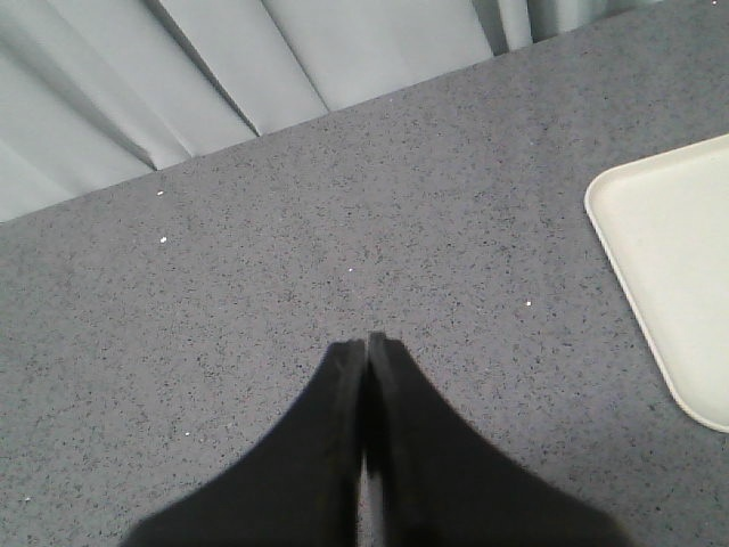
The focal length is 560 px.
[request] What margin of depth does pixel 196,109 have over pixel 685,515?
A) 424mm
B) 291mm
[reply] B) 291mm
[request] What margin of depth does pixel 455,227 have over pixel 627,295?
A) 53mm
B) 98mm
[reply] B) 98mm
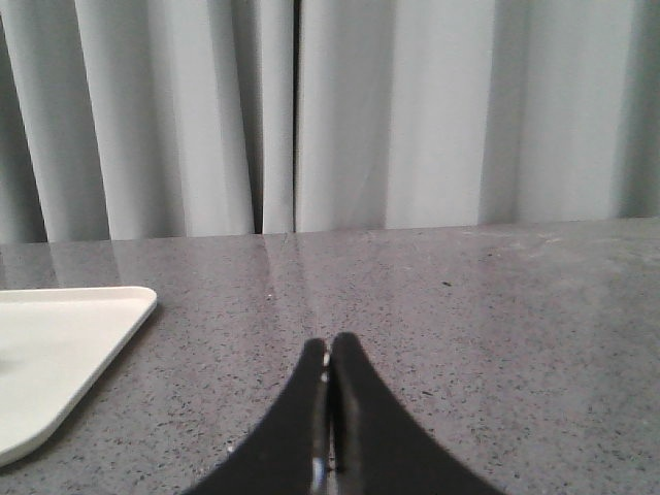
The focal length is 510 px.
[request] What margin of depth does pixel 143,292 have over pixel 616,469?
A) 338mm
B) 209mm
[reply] B) 209mm
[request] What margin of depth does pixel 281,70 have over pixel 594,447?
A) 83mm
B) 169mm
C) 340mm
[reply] C) 340mm
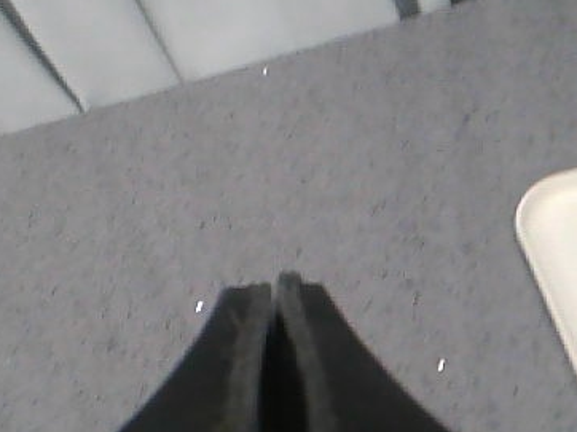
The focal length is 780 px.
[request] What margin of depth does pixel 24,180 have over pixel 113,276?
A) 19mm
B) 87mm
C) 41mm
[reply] B) 87mm
